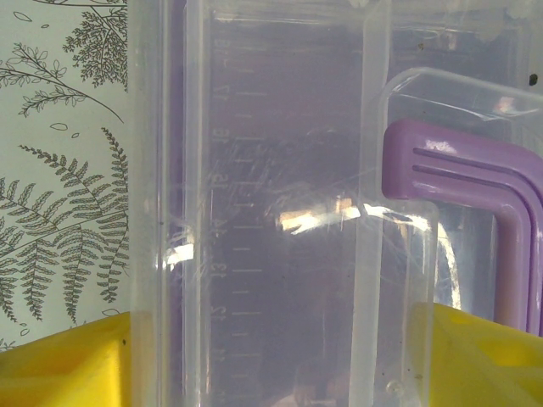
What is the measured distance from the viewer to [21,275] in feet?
0.598

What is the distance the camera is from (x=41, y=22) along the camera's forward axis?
0.177 metres

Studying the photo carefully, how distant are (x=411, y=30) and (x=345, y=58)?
5.0 centimetres

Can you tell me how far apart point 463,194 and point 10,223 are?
0.246 m

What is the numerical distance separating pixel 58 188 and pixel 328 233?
154 millimetres

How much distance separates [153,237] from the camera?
7.24 inches

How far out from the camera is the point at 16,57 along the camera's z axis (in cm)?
17.6

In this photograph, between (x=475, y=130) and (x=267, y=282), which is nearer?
(x=267, y=282)

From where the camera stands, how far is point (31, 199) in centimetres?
18.1

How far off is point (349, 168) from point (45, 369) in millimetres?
162

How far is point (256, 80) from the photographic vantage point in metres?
0.187

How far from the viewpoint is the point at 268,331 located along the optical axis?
183 millimetres

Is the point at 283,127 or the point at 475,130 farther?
the point at 475,130

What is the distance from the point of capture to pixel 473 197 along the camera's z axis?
0.575 feet

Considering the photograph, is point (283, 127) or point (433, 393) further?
point (283, 127)

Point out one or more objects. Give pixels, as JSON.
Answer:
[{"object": "purple handle", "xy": [457, 161]}, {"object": "clear lid", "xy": [280, 212]}]

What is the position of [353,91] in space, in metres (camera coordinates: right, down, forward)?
(0.047, -0.067, 0.195)

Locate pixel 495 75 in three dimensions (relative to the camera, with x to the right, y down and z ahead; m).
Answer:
(0.144, -0.084, 0.213)
